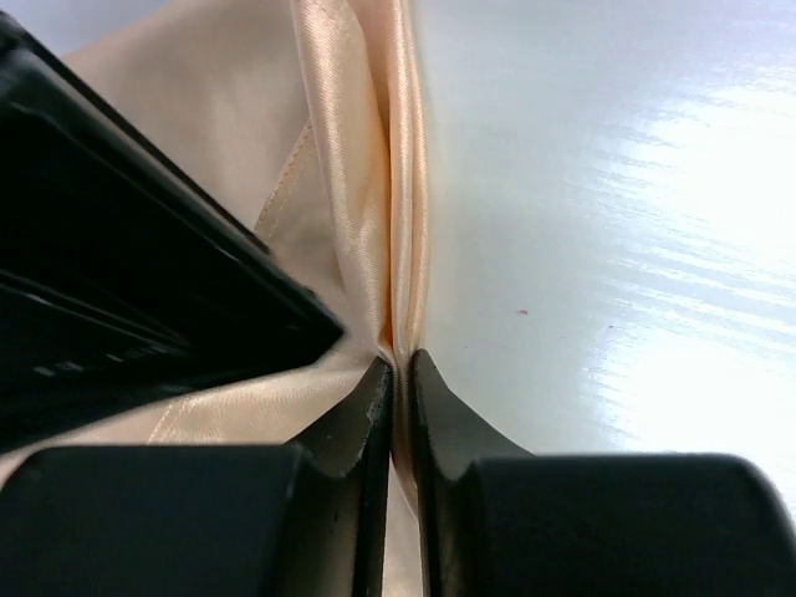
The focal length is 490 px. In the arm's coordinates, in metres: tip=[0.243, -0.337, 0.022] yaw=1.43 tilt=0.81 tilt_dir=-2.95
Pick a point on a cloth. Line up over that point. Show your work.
Cloth: pixel (282, 102)
Going straight down, the gripper lands at: (399, 361)
Offset right in the image ≈ -0.044 m
Offset up in the image ≈ 0.082 m
Image right, in the arm's axes = (cos(yaw), sin(yaw)) = (cos(1.43), sin(1.43)) = (0.140, 0.990)
Image up, in the arm's axes = (-sin(yaw), cos(yaw)) = (-0.990, 0.140)
Move = offset right * image right + offset up * image up = -0.044 * (0.140, 0.990) + 0.082 * (-0.990, 0.140) = (-0.087, -0.032) m
Target = tip + move = (0.243, -0.337) + (-0.087, -0.032) = (0.156, -0.369) m
Distance to move = sqrt((-0.087)^2 + (-0.032)^2) = 0.093 m
Lined up to begin with (within 0.02 m)? 0.093 >= 0.02, so no
